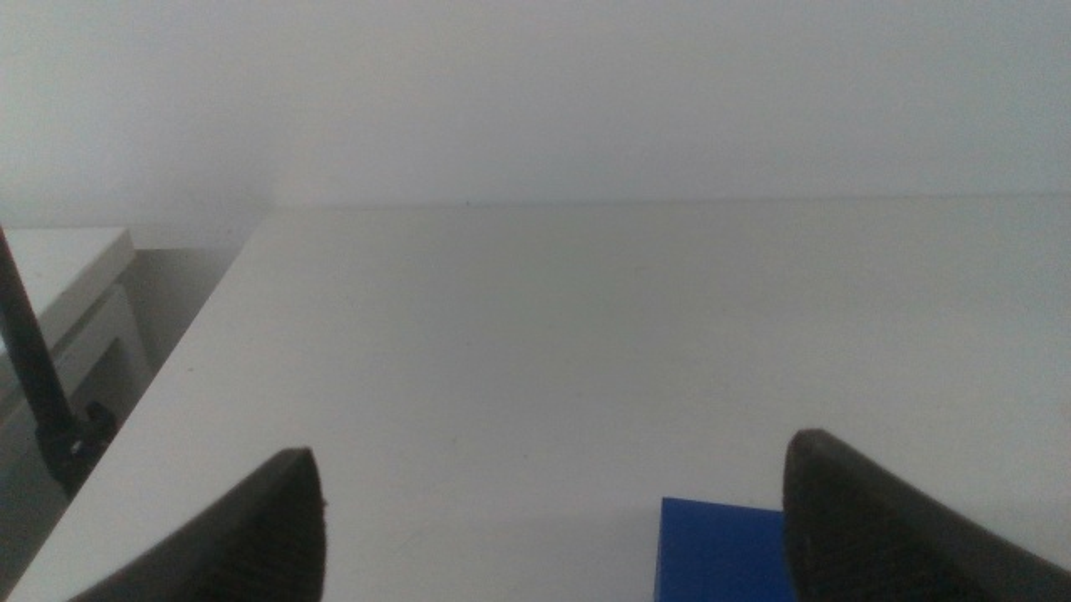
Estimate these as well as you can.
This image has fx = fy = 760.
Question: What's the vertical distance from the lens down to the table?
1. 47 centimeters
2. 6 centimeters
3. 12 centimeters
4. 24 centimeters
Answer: 4.

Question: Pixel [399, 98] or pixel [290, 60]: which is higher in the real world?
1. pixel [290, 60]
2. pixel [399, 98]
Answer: 1.

